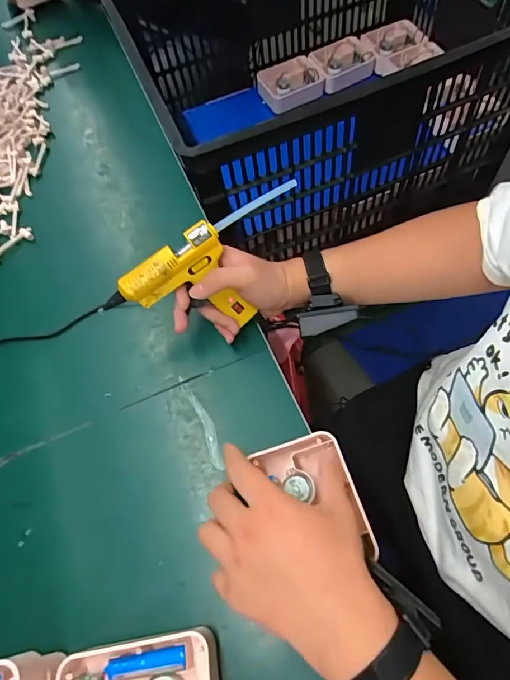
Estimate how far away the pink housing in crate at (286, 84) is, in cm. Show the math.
Edge pixels: (260, 96), (322, 70)
Actual span ≈ 14.7 cm
Span in pixels = sqrt((322 - 260)^2 + (96 - 70)^2) = 67 px
Focal length ≈ 430 px
Distance = focal length * actual span / span in pixels = 430 * 14.7 / 67 = 94.3 cm
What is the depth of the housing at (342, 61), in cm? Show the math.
Edge pixels: (322, 72), (372, 50)
Actual span ≈ 12.2 cm
Span in pixels = sqrt((372 - 322)^2 + (72 - 50)^2) = 55 px
Distance = focal length * actual span / span in pixels = 430 * 12.2 / 55 = 95.4 cm
